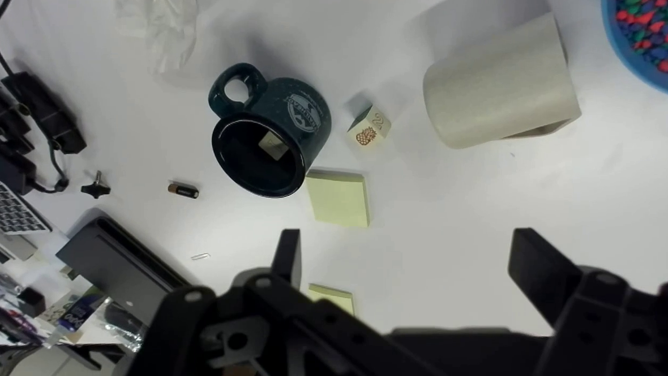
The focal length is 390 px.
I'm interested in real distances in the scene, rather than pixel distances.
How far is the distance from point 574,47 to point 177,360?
0.360m

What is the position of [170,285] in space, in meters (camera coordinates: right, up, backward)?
(-0.344, -0.205, -0.826)

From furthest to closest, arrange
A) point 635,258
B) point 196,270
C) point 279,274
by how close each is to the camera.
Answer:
point 196,270 > point 635,258 > point 279,274

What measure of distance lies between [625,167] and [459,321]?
0.350 meters

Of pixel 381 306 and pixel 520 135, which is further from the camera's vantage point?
pixel 381 306

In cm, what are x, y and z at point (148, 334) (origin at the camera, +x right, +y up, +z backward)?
(-4.4, -3.5, -9.3)

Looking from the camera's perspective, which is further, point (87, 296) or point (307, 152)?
point (87, 296)

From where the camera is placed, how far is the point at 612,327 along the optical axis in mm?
88

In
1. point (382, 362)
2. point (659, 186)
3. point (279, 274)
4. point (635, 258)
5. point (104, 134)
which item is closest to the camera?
point (382, 362)

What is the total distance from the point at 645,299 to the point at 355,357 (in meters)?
0.092

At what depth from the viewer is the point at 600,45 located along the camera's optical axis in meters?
0.311

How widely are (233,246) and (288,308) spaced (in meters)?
0.626

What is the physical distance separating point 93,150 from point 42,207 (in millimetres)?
333

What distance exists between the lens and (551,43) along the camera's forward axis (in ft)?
0.876

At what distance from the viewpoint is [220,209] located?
0.637m

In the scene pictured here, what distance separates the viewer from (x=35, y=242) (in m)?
1.061

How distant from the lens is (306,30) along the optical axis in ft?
1.275

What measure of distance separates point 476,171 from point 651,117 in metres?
0.154

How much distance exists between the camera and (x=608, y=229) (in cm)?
41.8

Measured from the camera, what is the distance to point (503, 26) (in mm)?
326

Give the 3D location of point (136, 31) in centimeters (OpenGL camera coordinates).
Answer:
(-22.6, 17.9, -45.2)

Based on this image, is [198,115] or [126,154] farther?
[126,154]

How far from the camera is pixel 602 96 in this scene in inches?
13.16
